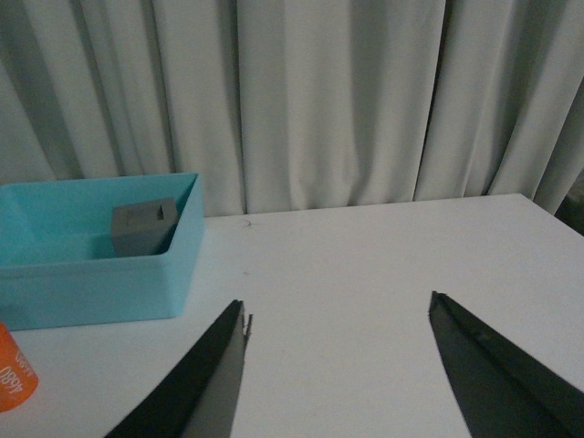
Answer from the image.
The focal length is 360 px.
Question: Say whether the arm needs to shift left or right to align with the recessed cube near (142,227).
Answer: Left.

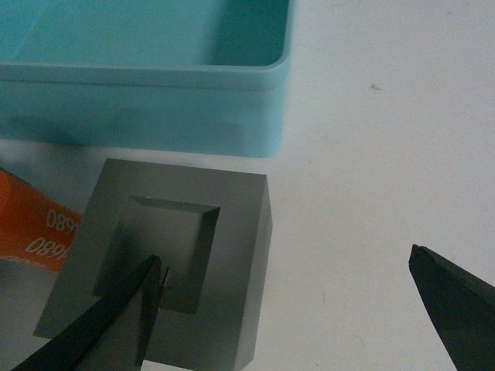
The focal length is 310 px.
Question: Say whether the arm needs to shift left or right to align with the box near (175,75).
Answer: Left.

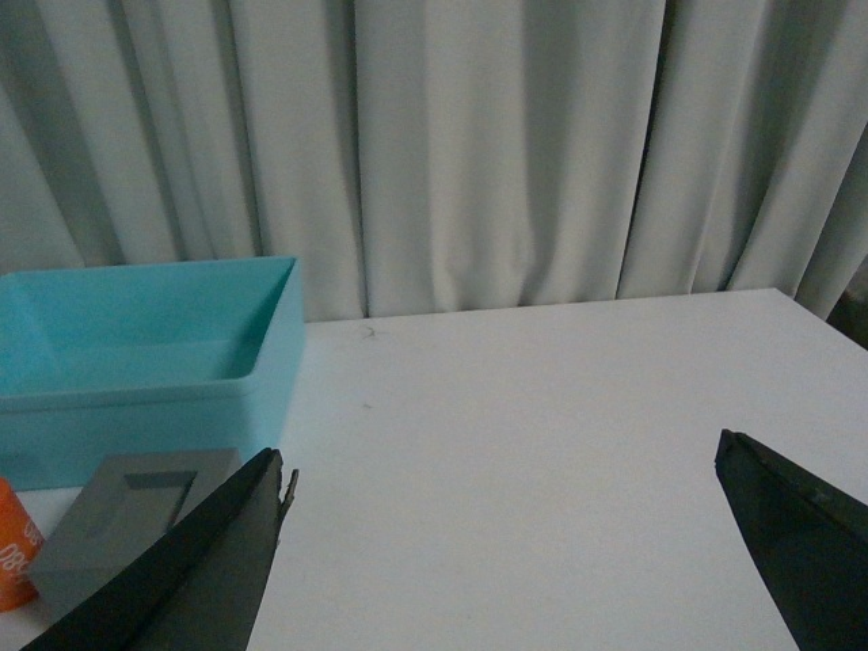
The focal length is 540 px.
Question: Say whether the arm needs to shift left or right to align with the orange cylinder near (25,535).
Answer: Left.

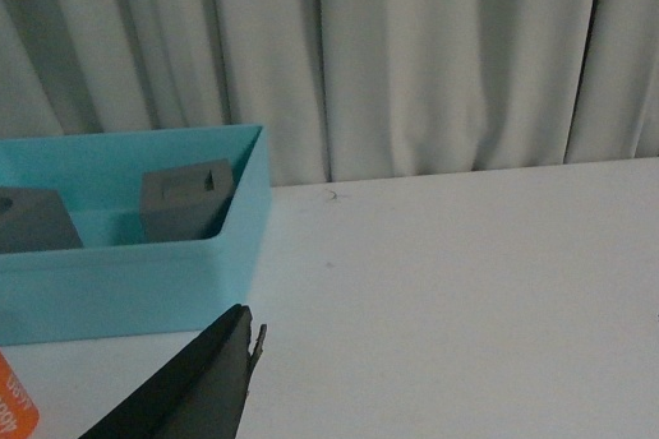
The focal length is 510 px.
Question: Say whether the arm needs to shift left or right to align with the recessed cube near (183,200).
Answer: Left.

